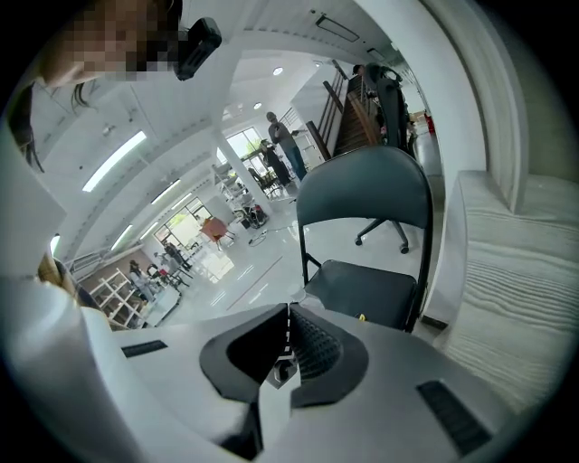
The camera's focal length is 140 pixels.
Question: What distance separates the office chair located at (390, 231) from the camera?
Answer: 39.3 inches.

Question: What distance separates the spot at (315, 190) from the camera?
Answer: 16.5 inches.

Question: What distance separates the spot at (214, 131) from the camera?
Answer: 96.9 inches.

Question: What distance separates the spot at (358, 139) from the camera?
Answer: 107.0 inches.

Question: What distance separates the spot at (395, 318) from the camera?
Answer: 11.1 inches.

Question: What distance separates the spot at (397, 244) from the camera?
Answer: 34.5 inches.

